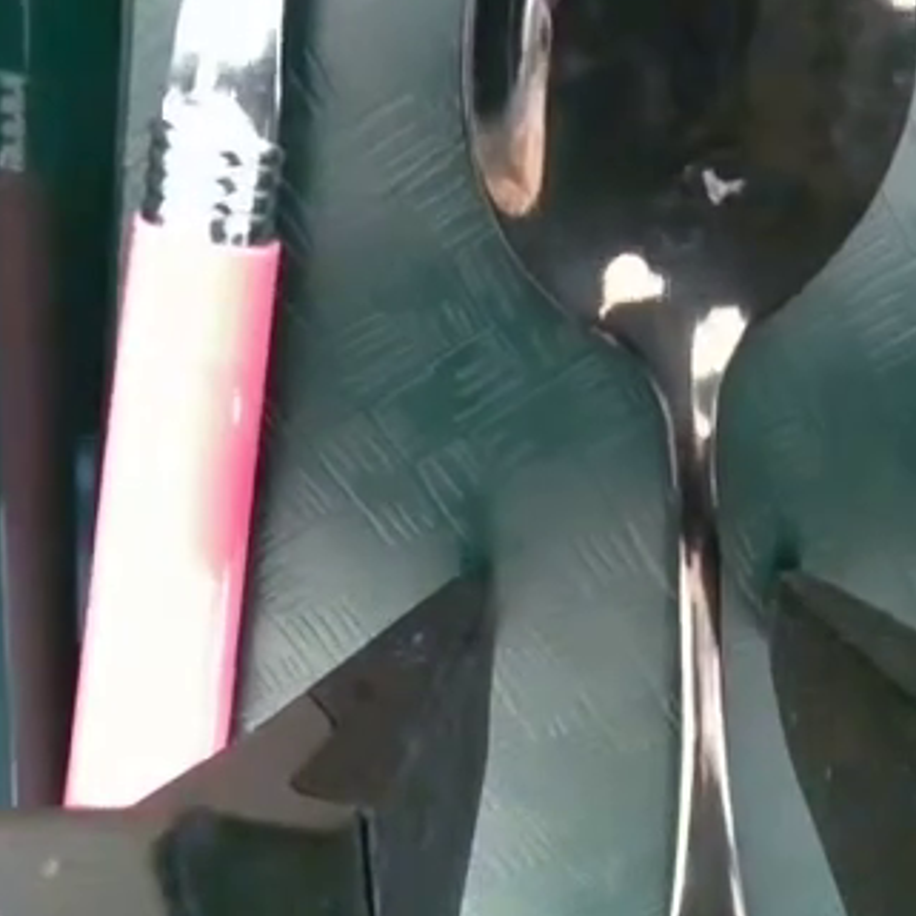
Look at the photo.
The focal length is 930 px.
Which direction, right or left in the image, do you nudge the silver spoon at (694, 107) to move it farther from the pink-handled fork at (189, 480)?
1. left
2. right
2. right
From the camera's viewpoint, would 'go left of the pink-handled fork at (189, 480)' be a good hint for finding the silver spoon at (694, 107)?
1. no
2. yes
1. no
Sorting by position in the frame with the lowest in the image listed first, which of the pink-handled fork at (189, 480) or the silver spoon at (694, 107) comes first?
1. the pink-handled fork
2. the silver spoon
1. the pink-handled fork
